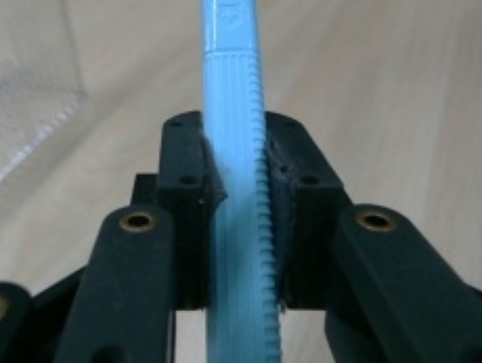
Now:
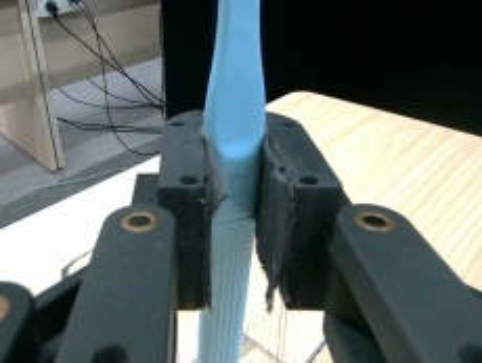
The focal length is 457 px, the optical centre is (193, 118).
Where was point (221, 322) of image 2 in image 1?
moved
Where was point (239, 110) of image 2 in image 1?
moved
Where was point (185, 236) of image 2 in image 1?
on the gripper
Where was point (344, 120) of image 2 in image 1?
out of view
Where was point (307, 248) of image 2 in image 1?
on the gripper
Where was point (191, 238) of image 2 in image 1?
on the gripper
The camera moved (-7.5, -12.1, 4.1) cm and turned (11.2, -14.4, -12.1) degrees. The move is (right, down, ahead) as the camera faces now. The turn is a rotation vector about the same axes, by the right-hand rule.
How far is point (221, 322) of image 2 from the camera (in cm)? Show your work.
Same point in image 1: it moved, so can't triangulate
Depth ≈ 10.4 cm
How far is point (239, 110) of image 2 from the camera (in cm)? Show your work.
Same point in image 1: it moved, so can't triangulate
Depth ≈ 8.9 cm
